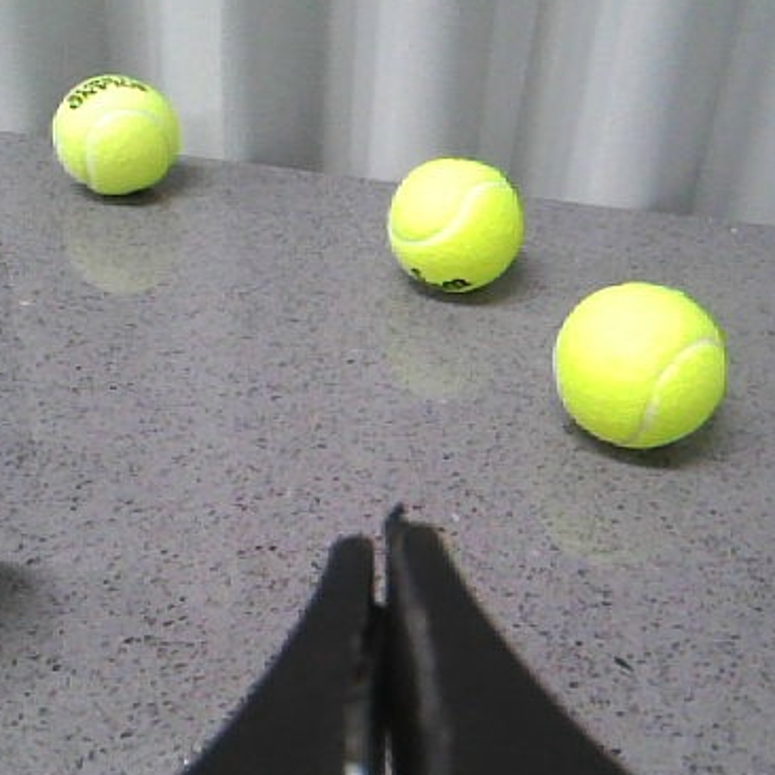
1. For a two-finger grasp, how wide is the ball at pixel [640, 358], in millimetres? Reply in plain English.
The true width of the ball at pixel [640, 358] is 65 millimetres.
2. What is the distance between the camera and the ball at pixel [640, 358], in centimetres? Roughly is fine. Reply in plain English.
The range from the camera to the ball at pixel [640, 358] is 39 centimetres.
